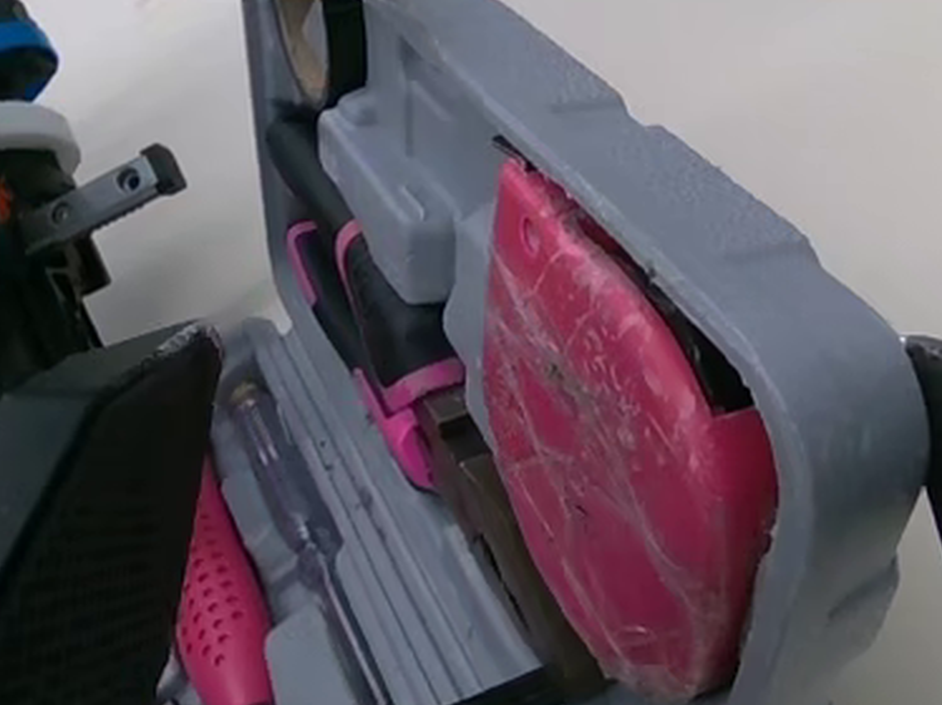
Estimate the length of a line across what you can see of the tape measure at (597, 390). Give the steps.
Physical size ≈ 5.6 cm
Edges: (496, 188), (734, 663)
Size in pixels = √((734 - 496)² + (663 - 188)²) = 531 px
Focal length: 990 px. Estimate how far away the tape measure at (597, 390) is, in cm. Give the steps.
Distance from the camera = focal length · physical size / size in pixels = 990 · 5.6 / 531 = 10.4 cm
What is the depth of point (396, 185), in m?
0.149
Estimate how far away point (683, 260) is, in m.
0.087
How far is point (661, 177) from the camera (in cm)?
9.9
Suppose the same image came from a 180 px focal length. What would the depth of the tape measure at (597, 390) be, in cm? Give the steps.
Distance from the camera = focal length · physical size / size in pixels = 180 · 5.6 / 531 = 1.9 cm
